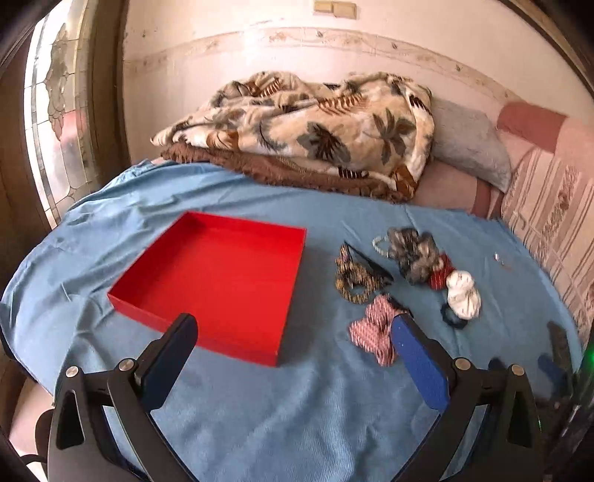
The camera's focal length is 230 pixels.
the depth at pixel [289, 243]? Measure in centimeters.
Around 39.6 cm.
the depth at pixel [181, 114]? Measure in centimeters.
Close to 85.7 cm.
Next, the distance between pixel [181, 114] and pixel [289, 243]. Measure in centimeters.
Just about 95.2 cm.
How far does the camera sit from pixel [295, 345]? Measure in centimeters.
Close to 24.6 cm.
Depth reading at pixel [339, 195]? Measure in centimeters.
60.0 cm or so.
